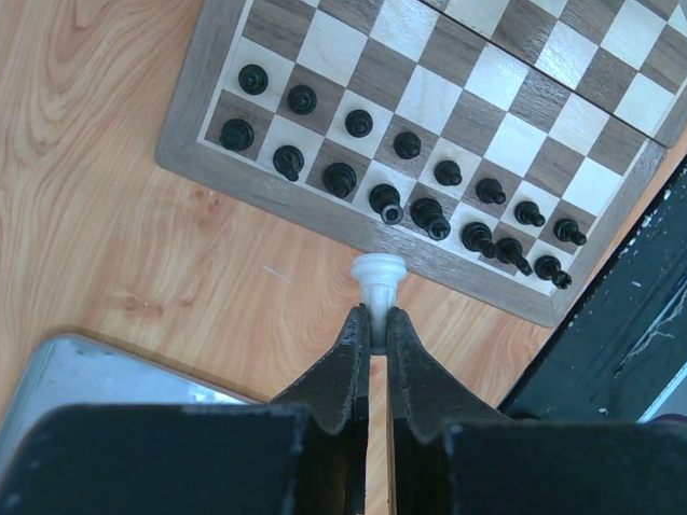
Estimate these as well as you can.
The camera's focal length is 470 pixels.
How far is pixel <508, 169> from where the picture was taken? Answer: Approximately 11.2 inches.
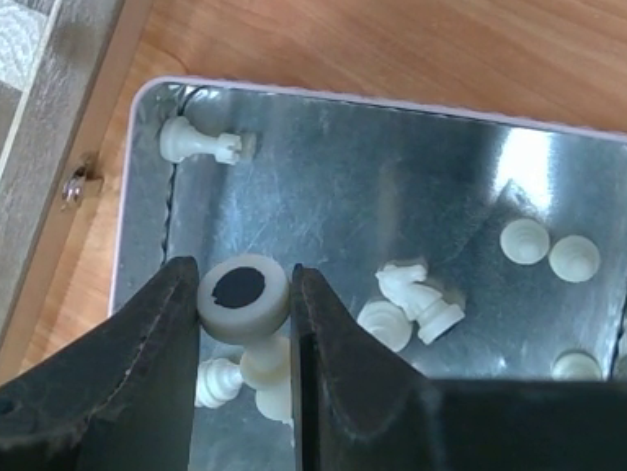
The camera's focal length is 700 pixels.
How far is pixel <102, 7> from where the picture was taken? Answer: Approximately 9.8 inches.
